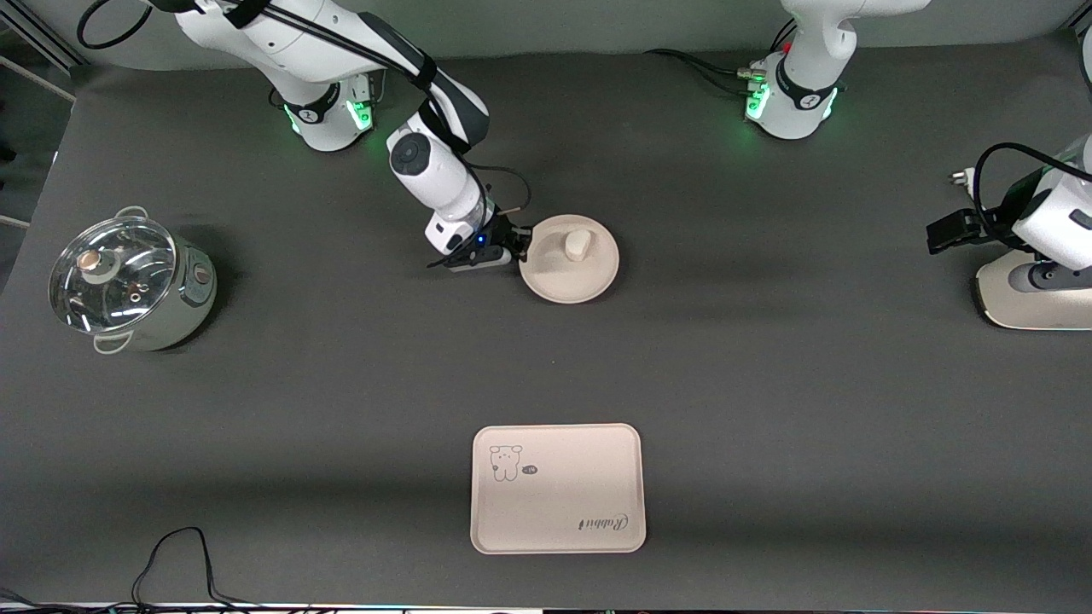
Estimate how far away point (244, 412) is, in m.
1.069
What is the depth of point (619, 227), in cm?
117.0
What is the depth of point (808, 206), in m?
1.168
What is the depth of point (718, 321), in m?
1.088
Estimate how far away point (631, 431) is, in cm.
101.8
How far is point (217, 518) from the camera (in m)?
1.002
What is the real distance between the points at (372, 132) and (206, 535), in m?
0.883
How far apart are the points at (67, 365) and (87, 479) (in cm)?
24.5
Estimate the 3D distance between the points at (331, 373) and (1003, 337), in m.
1.284
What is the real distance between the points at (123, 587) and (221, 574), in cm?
17.1
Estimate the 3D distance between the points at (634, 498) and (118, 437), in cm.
98.1
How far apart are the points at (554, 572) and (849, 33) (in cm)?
108.8
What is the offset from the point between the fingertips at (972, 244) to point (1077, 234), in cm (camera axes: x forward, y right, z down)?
-20.3, -6.6, 1.5
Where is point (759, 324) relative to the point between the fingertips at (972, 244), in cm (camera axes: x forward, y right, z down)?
39.8, -10.9, 11.1
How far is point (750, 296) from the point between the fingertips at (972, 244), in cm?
43.9
